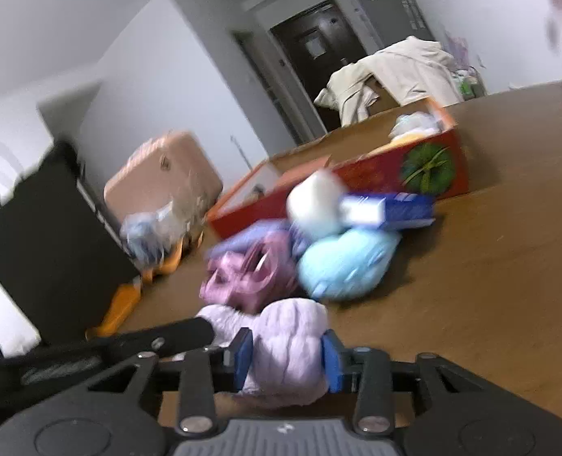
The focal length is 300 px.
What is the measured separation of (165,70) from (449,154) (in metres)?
3.262

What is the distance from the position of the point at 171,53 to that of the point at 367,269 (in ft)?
10.704

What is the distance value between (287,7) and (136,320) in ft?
16.303

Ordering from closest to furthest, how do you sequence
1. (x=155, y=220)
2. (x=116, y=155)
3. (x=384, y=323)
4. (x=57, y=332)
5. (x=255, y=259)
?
(x=384, y=323), (x=255, y=259), (x=57, y=332), (x=155, y=220), (x=116, y=155)

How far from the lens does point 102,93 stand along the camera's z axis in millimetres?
3043

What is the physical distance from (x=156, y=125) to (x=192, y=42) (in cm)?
105.2

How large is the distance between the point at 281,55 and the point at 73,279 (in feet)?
15.705

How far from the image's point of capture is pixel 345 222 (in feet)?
0.841

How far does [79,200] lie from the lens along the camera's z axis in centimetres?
51.0

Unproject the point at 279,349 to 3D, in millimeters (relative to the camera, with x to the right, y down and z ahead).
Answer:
(-1, 51, 121)

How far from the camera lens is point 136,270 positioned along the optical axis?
0.582 meters

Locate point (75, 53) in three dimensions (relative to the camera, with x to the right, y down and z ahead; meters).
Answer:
(-2.197, -1.980, 2.310)

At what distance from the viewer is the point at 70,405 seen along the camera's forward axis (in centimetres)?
4.9

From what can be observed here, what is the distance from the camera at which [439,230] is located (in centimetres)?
24.5

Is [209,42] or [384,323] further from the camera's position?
[209,42]

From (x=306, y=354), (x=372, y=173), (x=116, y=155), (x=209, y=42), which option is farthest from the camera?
(x=116, y=155)

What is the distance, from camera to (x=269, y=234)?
27.5 centimetres

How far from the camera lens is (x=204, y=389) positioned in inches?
2.69

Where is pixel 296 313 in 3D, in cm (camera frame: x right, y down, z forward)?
(0.7, 3.9, 13.5)

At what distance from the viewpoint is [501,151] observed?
302 mm

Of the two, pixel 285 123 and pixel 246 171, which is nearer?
pixel 246 171

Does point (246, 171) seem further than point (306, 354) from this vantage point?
Yes

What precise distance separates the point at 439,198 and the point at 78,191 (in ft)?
2.016
